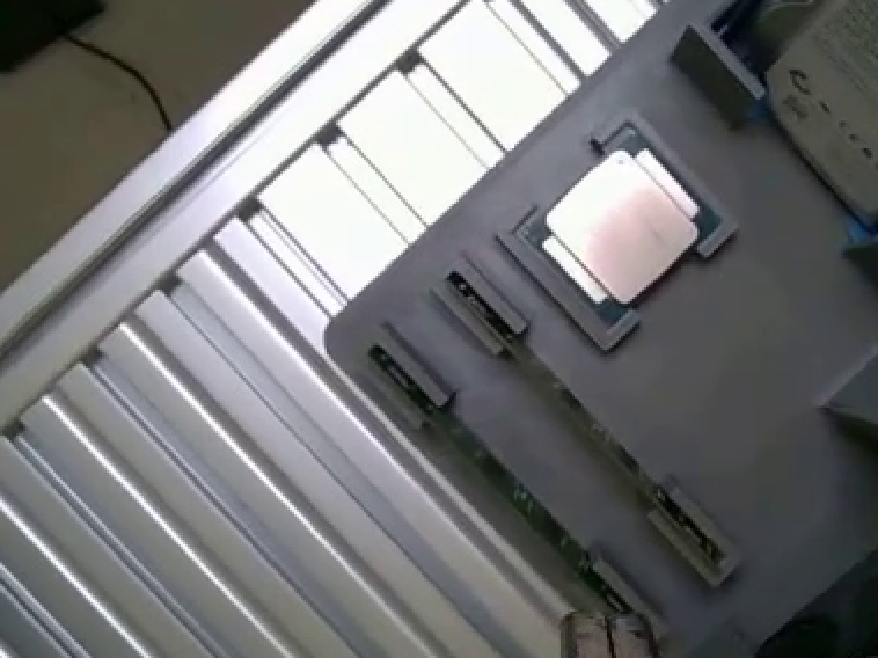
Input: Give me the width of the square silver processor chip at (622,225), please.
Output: 4.8cm.
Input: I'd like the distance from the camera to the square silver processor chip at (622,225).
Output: 31.3cm.
